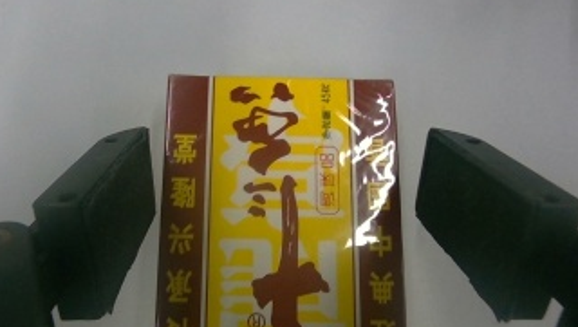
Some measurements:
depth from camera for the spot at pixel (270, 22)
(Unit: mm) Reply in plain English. About 135 millimeters from the camera.
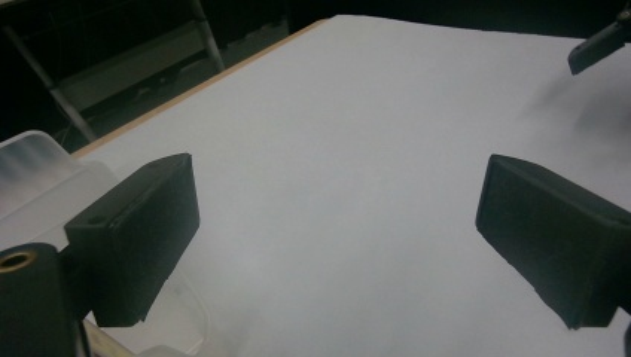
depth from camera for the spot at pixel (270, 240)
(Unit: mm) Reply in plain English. About 259 millimeters from the camera.
